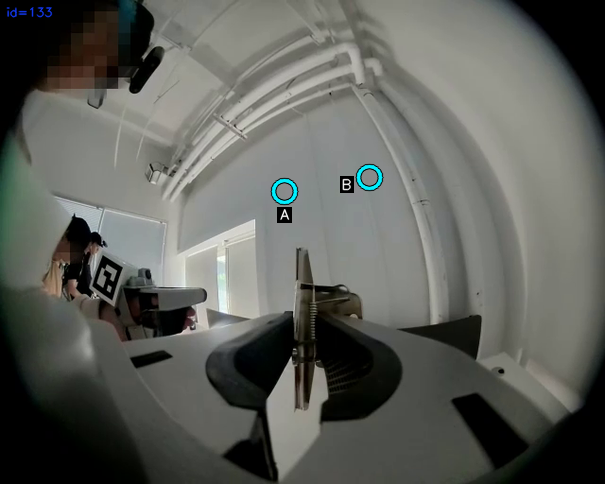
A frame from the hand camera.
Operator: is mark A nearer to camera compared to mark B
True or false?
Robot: False.
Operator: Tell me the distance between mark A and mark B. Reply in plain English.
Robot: About 646 mm, straight-line.
